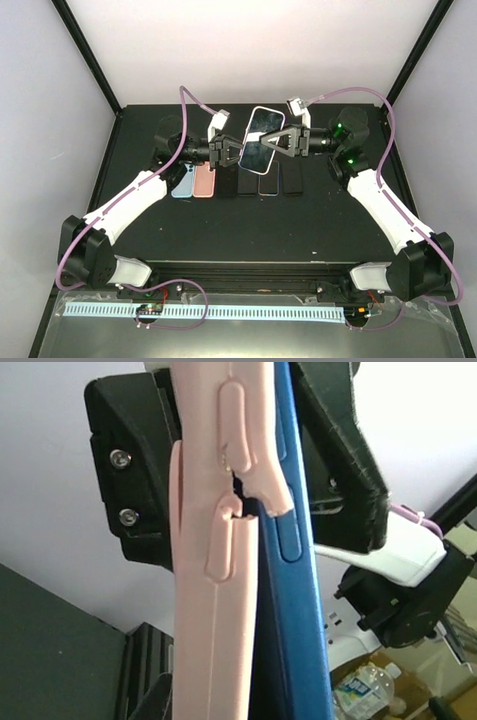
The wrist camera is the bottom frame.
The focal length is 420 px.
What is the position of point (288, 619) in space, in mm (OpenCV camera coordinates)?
(8, 13, 68)

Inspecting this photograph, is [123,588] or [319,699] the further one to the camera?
[123,588]

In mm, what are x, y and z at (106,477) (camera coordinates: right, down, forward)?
(-50, -24, 156)

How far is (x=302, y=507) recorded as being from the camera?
0.224 ft

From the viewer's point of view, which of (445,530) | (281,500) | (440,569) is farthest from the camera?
(445,530)

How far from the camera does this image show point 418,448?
28.53 inches

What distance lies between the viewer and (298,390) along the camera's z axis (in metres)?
0.133

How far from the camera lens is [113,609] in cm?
76.8

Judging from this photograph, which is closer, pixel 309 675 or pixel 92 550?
pixel 309 675

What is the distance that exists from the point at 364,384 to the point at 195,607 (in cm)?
68.3

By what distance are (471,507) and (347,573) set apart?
0.408 meters

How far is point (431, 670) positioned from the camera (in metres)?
3.219

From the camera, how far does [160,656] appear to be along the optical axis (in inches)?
29.19

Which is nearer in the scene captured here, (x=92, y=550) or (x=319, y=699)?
(x=319, y=699)

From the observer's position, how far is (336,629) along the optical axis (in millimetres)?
464

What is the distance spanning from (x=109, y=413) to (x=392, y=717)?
3775 millimetres

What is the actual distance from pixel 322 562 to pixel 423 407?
0.304m

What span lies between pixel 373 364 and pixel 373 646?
42.9 cm

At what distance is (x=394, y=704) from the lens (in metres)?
3.327

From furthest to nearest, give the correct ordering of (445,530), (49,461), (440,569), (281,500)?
(445,530) → (49,461) → (440,569) → (281,500)

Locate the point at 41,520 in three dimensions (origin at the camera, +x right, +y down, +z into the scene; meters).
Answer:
(-0.330, -0.035, 0.674)

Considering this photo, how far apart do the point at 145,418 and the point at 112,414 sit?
14 mm

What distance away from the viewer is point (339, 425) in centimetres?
12.2
